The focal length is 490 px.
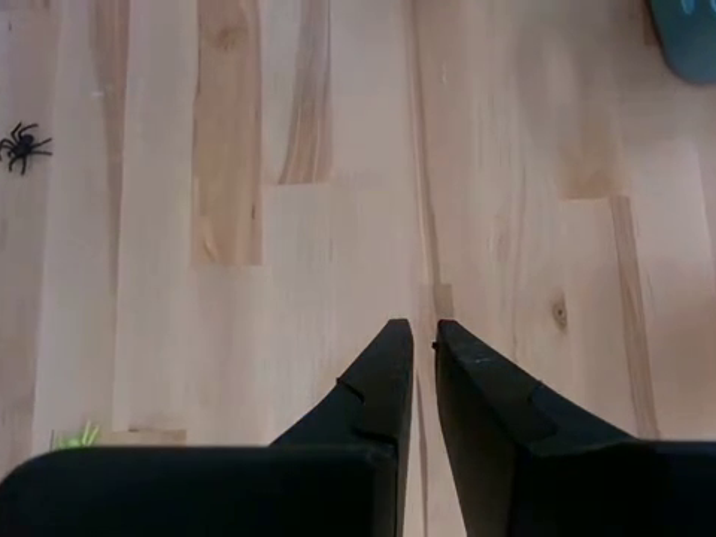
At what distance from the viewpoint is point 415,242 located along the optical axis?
0.930 feet

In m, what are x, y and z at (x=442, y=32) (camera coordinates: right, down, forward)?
(0.053, -0.149, 0.302)

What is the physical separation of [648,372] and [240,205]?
0.833ft

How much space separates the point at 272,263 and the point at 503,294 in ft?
0.445

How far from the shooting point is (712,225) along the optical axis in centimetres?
27.1

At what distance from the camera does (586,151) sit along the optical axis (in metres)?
0.283

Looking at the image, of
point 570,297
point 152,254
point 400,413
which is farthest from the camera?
point 152,254

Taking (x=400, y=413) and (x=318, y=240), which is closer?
(x=400, y=413)

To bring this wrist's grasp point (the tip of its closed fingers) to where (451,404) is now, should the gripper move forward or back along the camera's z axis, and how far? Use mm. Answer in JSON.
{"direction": "back", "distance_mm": 19}

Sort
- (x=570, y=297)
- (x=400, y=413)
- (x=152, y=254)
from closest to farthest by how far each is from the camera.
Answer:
(x=400, y=413), (x=570, y=297), (x=152, y=254)

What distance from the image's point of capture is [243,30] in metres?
0.313

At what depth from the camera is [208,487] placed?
0.035m

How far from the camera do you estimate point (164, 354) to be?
28.6cm

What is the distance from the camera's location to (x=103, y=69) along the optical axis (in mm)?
317

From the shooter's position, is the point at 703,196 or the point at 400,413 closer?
the point at 400,413

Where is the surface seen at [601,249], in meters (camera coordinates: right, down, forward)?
(0.142, -0.011, 0.274)

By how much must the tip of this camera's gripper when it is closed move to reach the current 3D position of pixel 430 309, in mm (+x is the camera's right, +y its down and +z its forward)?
(25, 5, 169)

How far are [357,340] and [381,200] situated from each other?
0.083 m

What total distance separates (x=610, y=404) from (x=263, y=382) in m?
0.195

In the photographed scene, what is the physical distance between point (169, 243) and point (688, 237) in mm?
306

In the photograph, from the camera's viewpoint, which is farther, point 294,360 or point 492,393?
point 294,360

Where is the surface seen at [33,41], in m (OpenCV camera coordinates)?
(-0.210, -0.148, 0.323)

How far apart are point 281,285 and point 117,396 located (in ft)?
0.369

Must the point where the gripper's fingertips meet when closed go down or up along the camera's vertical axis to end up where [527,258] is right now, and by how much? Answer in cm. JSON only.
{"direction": "up", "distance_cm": 2.4}

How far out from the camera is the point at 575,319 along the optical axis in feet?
0.884

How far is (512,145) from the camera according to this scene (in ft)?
0.943

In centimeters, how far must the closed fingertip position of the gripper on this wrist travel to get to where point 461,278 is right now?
17.6
